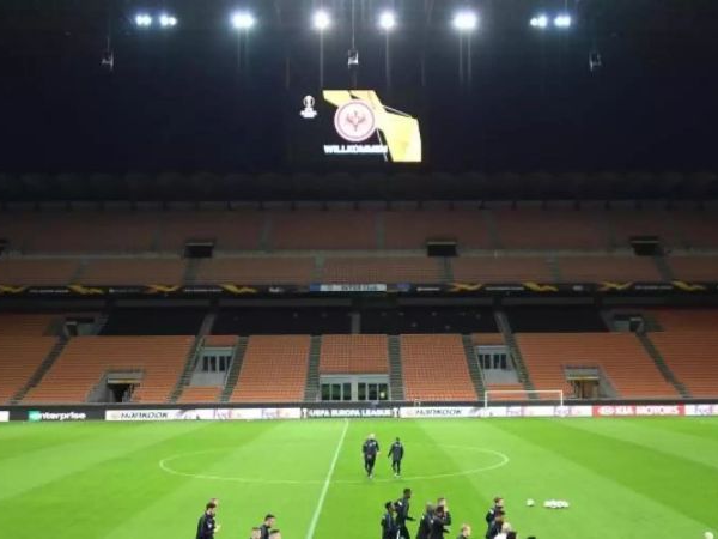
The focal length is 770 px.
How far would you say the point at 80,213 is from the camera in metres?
65.6

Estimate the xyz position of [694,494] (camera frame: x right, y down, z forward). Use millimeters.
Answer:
(8682, 5804, 19597)

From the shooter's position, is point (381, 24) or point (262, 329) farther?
point (262, 329)

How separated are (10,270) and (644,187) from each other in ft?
163

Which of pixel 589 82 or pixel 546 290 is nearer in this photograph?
pixel 589 82

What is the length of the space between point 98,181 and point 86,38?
21.4 m

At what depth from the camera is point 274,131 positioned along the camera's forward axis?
172 feet

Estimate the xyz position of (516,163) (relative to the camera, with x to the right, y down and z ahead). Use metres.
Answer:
(11.95, -8.04, 58.01)

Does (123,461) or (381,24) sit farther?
(381,24)

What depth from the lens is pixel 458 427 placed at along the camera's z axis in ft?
127

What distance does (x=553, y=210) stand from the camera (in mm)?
65522

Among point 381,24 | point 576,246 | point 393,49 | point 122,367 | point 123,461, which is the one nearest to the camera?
point 123,461

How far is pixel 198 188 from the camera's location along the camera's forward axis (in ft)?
204

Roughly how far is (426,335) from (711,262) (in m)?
23.5

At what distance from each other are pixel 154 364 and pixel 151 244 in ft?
46.6

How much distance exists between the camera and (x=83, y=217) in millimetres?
65135

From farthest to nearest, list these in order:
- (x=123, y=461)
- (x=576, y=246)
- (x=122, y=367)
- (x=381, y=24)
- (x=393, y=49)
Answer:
(x=576, y=246), (x=122, y=367), (x=393, y=49), (x=381, y=24), (x=123, y=461)

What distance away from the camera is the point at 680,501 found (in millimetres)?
18735

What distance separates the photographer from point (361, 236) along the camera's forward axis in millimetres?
63538

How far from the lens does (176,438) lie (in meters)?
34.5

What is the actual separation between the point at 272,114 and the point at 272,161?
22.3 ft

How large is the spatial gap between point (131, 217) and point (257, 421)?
2861 centimetres

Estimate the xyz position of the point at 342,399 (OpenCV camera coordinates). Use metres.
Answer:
(-1.05, 8.56, 50.83)
